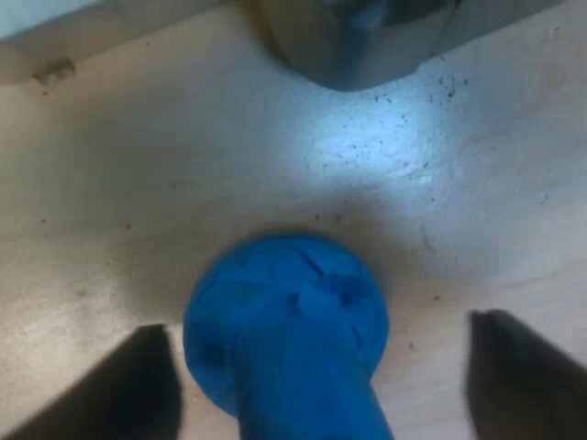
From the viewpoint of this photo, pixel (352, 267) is 127 mm away.
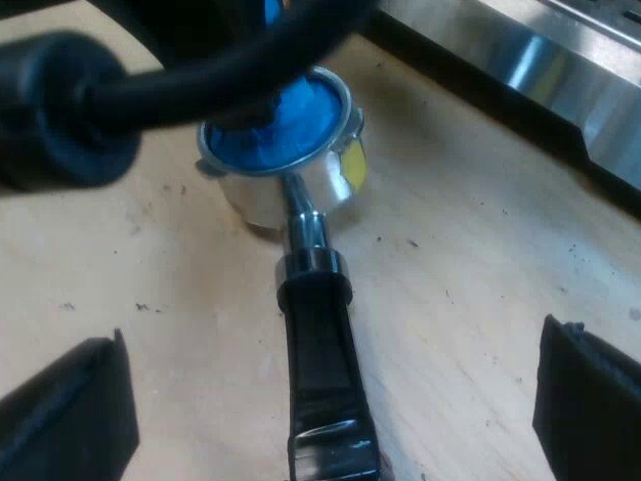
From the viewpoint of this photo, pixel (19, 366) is 217 mm away.
